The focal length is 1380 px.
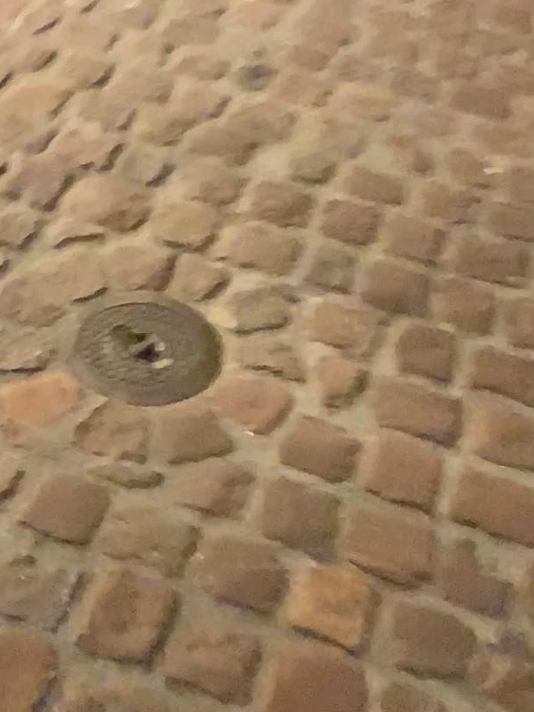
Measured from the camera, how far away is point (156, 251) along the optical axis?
192 centimetres

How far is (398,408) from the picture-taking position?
5.79 ft

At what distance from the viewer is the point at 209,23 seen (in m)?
2.39

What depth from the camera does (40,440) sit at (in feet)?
5.37

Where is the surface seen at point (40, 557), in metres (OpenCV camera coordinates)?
(-0.25, 0.22, 1.51)

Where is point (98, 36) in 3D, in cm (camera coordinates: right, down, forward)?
(-29, -55, 231)

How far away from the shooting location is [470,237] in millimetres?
2045

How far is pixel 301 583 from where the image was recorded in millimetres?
1542

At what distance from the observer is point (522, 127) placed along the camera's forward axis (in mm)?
2292

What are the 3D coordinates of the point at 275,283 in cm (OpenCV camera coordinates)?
(1, -10, 190)

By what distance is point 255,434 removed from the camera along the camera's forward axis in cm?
169

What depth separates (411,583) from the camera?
157 centimetres
